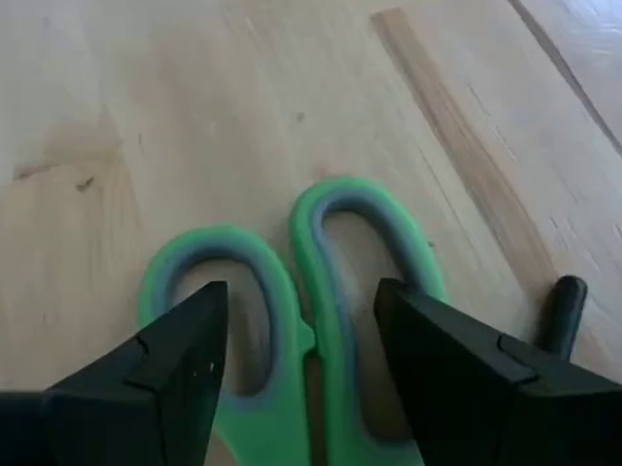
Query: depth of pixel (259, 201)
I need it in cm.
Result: Approximately 10.2 cm.
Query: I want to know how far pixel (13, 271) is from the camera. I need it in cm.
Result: Approximately 9.5 cm.
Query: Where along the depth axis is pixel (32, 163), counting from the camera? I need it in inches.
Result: Approximately 4.0 in.
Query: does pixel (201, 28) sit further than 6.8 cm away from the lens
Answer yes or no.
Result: Yes.
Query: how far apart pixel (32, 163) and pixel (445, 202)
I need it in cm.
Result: Approximately 10.2 cm.
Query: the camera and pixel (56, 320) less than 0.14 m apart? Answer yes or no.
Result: Yes.
